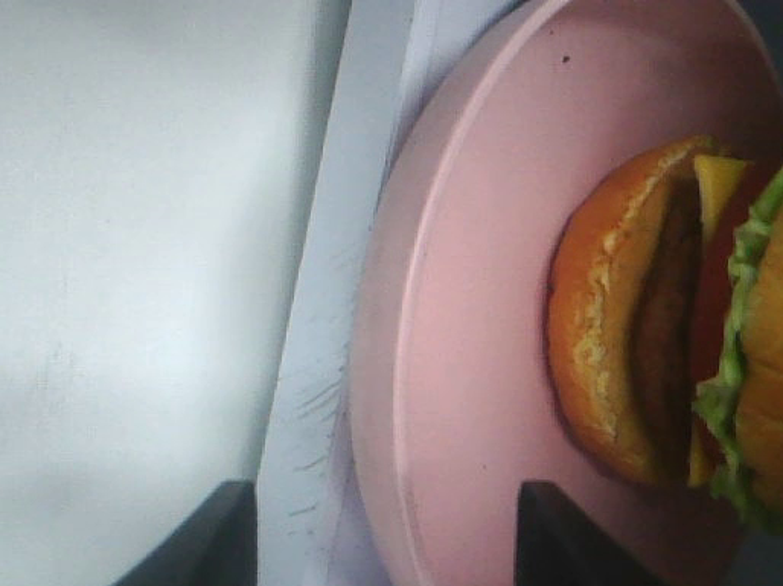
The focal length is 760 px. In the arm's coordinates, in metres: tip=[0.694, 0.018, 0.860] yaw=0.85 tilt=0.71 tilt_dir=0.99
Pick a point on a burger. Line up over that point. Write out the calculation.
Burger: pixel (710, 335)
Where the gripper would land: (108, 367)
Offset right in the image ≈ 0.123 m
Offset up in the image ≈ 0.008 m
Image right, in the arm's axes = (cos(yaw), sin(yaw)) = (cos(0.85), sin(0.85)) = (0.660, 0.751)
Image up, in the arm's axes = (-sin(yaw), cos(yaw)) = (-0.751, 0.660)
Move = offset right * image right + offset up * image up = 0.123 * (0.660, 0.751) + 0.008 * (-0.751, 0.660) = (0.075, 0.098) m
Target = tip + move = (0.694, 0.018) + (0.075, 0.098) = (0.769, 0.116) m
Length of the move = sqrt(0.075^2 + 0.098^2) = 0.123 m
Already lined up (within 0.02 m)? 0.123 >= 0.02, so no
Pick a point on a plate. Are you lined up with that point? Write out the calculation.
Plate: pixel (497, 227)
Where the gripper would land: (108, 367)
Offset right in the image ≈ 0.092 m
Offset up in the image ≈ 0.034 m
Image right, in the arm's axes = (cos(yaw), sin(yaw)) = (cos(0.85), sin(0.85)) = (0.660, 0.751)
Image up, in the arm's axes = (-sin(yaw), cos(yaw)) = (-0.751, 0.660)
Move = offset right * image right + offset up * image up = 0.092 * (0.660, 0.751) + 0.034 * (-0.751, 0.660) = (0.035, 0.092) m
Target = tip + move = (0.694, 0.018) + (0.035, 0.092) = (0.729, 0.110) m
Length of the move = sqrt(0.035^2 + 0.092^2) = 0.098 m
Lined up (within 0.02 m)? 0.098 >= 0.02, so no
